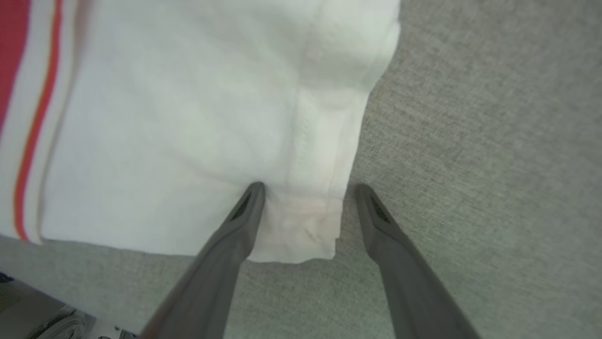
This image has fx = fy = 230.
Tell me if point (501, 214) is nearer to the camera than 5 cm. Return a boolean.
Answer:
false
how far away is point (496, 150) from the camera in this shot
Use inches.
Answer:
~3.1 in
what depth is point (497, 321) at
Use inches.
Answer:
~3.8 in
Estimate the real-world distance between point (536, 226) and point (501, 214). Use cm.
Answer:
~1.7 cm
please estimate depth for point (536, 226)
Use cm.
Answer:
~8.6 cm
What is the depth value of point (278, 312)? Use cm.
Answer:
~10.9 cm
